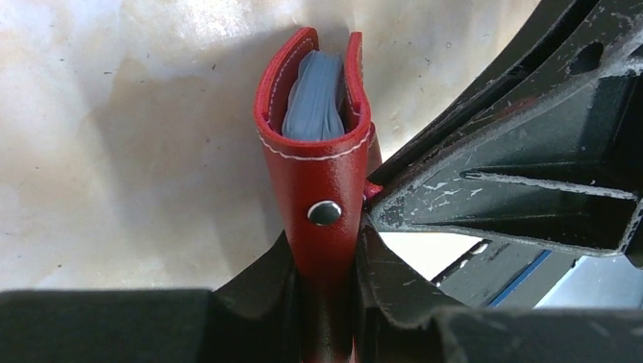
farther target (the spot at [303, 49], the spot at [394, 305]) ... The spot at [303, 49]
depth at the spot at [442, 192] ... 13cm
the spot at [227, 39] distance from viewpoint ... 12cm
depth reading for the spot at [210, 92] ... 12cm
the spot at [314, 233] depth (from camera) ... 9cm
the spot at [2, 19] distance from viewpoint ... 9cm
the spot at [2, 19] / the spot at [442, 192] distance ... 12cm
